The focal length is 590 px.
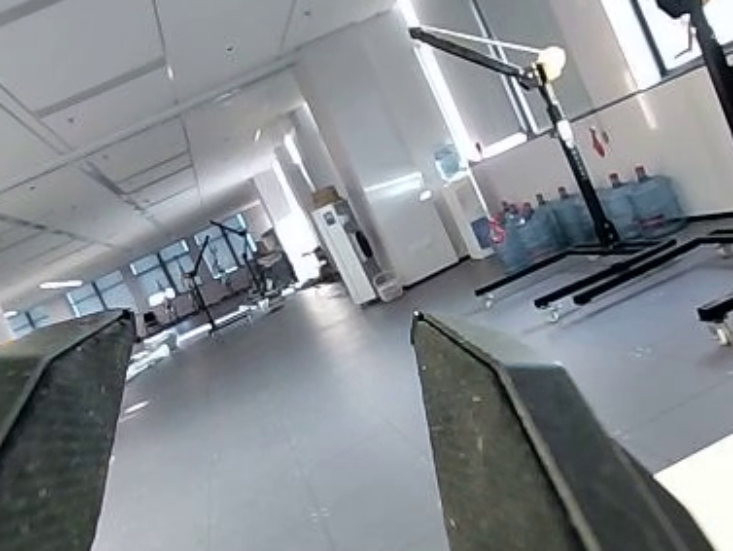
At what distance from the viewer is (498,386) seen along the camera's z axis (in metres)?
0.072

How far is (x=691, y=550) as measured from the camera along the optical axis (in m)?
0.060

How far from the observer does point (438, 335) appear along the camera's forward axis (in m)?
0.090

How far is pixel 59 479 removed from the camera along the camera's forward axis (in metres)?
0.069

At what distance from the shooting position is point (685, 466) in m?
0.496

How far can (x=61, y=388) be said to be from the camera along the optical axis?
0.069 metres

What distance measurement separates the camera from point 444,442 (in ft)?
0.288

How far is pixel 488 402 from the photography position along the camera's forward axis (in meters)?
0.074
